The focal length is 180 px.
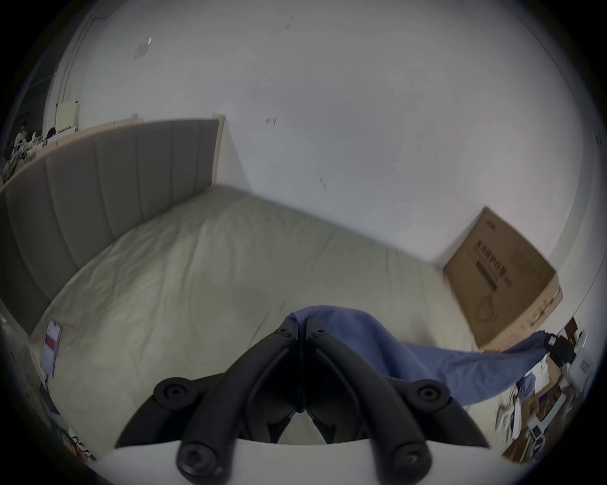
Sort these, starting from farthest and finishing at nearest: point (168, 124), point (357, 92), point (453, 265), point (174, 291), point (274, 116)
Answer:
point (453, 265) → point (274, 116) → point (357, 92) → point (168, 124) → point (174, 291)

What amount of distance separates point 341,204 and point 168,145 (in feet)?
2.678

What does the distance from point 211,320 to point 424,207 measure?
994 mm

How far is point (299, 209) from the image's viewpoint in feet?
3.070

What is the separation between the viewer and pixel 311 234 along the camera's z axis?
0.747 metres

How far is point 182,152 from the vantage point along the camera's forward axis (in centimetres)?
57.0

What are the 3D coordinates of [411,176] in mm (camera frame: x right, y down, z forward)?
(514, -318, 719)

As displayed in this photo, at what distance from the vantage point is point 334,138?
0.713 metres

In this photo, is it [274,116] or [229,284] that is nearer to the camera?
[229,284]

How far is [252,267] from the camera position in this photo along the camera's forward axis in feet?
1.631

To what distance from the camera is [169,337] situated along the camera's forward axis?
0.263 m

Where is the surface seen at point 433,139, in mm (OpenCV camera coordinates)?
(599, -479, 594)

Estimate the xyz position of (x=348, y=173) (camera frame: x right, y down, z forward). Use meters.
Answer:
(0.208, -0.327, 0.788)

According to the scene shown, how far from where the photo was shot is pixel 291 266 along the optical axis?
0.550 meters

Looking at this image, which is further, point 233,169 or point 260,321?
point 233,169

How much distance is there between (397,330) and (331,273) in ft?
0.915

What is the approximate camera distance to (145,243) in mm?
418

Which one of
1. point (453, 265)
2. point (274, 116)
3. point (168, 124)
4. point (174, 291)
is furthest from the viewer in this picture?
point (453, 265)

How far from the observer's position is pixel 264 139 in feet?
2.530

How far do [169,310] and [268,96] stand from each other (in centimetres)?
91.9

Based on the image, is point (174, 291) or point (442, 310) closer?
point (174, 291)

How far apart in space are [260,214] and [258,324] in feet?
1.636

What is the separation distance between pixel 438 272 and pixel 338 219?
685mm
